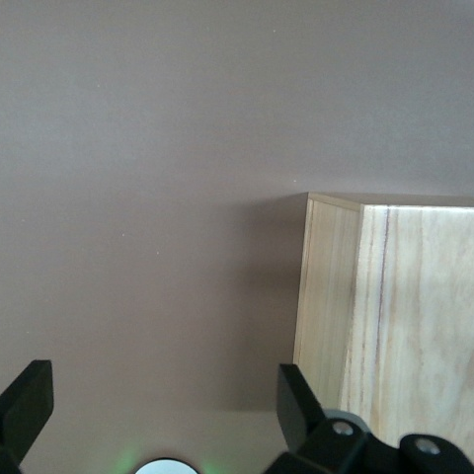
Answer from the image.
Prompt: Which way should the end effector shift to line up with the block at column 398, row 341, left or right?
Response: Right

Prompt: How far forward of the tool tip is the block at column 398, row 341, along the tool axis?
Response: 11.5in

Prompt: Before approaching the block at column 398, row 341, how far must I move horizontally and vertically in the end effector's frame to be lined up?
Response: 10.4in to the right and 3.3in down

